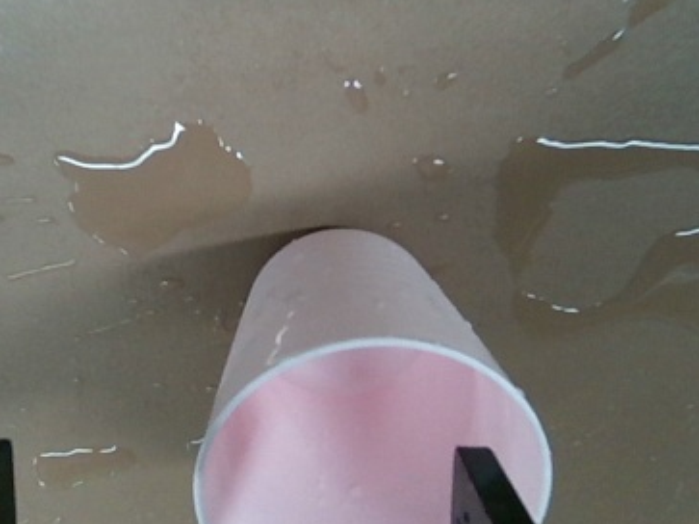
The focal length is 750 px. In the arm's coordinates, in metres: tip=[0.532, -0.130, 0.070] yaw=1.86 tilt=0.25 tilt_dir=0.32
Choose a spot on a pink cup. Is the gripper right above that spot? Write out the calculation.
Pink cup: pixel (359, 378)
Going straight down, the gripper lands at: (236, 455)
Gap right in the image ≈ 0.036 m
Gap up in the image ≈ -0.019 m (as if seen from straight overhead; perspective puts the point's pixel above the landing spot)
Image right, in the arm's axes = (cos(yaw), sin(yaw)) = (cos(1.86), sin(1.86)) = (-0.285, 0.958)
Image up, in the arm's axes = (-sin(yaw), cos(yaw)) = (-0.958, -0.285)
Move = gap right × image right + gap up × image up = 0.036 × (-0.285, 0.958) + (-0.019) × (-0.958, -0.285) = (0.008, 0.040) m
New position = tip + move = (0.532, -0.130) + (0.008, 0.040) = (0.540, -0.090) m
Distance to move = √(0.008² + 0.040²) = 0.041 m
Lined up (within 0.02 m)? 0.041 ≥ 0.02, so no
